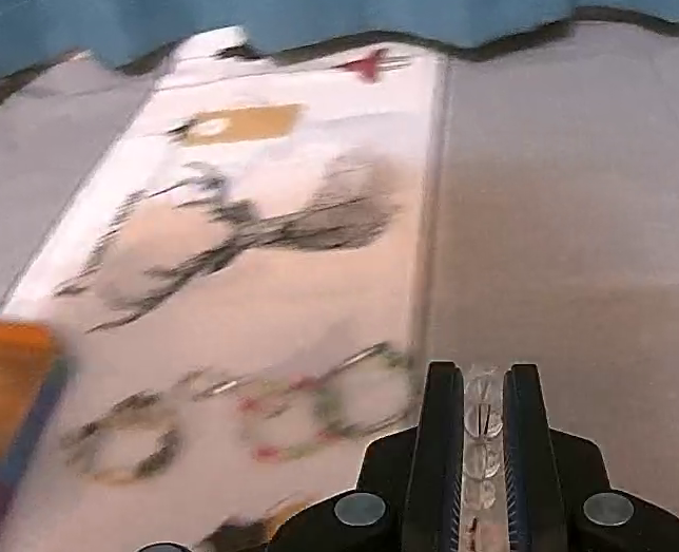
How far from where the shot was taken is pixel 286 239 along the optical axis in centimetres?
44.6

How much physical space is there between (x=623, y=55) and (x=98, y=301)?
50.5 centimetres

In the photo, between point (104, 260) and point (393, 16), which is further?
point (393, 16)

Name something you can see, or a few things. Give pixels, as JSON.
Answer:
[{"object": "clear bead bracelet", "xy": [481, 424]}]

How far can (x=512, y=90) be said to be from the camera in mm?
536

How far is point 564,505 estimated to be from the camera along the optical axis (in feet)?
0.243

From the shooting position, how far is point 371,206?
0.453 m

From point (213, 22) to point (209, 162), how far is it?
0.256m

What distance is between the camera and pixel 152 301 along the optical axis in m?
0.428

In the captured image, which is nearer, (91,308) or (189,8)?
(91,308)

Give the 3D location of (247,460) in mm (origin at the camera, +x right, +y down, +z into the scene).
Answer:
(-50, 94, 323)

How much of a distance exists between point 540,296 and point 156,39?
0.550 meters

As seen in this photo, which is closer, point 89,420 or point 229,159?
point 89,420

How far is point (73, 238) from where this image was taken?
1.650ft

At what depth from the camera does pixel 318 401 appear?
34.1 cm

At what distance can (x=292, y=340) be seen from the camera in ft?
1.236

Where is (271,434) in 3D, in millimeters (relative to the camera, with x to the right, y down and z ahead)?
(-37, 82, 331)

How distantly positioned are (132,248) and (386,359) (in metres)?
0.228
